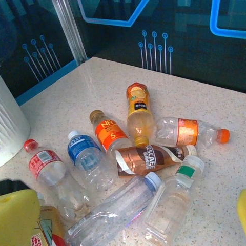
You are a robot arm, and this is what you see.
Query: Does the end effector need a leftward or rightward shift to align with the brown coffee bottle near [146, 156]?
Result: right
Query: how far till the fingertips are even with the orange-labelled bottle near [108, 130]
Give it in mm.
Result: 317 mm
Query: Determine the left-right offset of the orange juice bottle near [138, 105] from the fingertips. Give it in mm.
Result: 7 mm to the right
Query: What side-to-side motion aligns the claw with the orange-labelled bottle near [108, 130]? Give it in mm.
Result: 58 mm to the left
Query: distance from fingertips to the blue-labelled bottle near [85, 156]? Give it in mm.
Result: 317 mm
